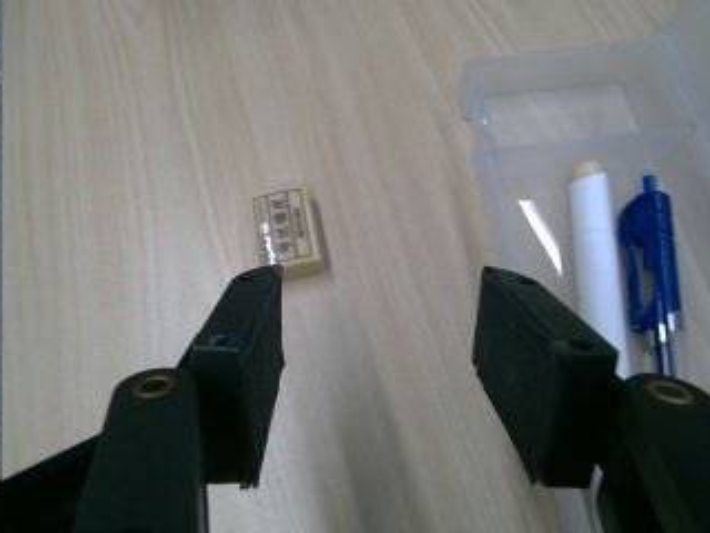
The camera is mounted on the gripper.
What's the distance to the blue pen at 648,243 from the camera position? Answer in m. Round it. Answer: 0.16 m
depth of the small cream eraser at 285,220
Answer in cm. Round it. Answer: 17 cm
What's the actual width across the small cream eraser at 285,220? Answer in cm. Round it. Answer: 2 cm
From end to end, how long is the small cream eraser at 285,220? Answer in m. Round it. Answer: 0.03 m
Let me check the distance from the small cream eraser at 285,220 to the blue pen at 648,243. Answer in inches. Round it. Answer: 5 in
